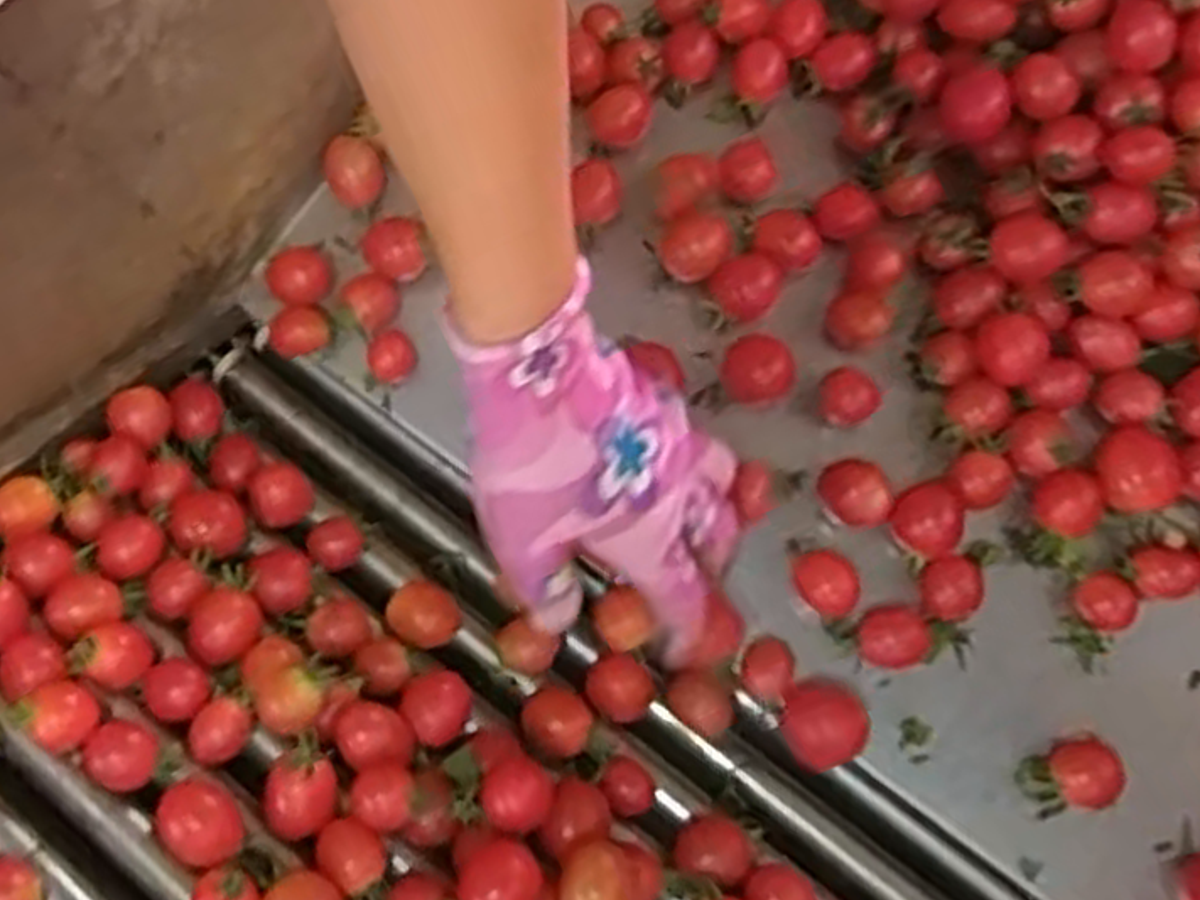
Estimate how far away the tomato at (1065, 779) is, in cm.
50.0
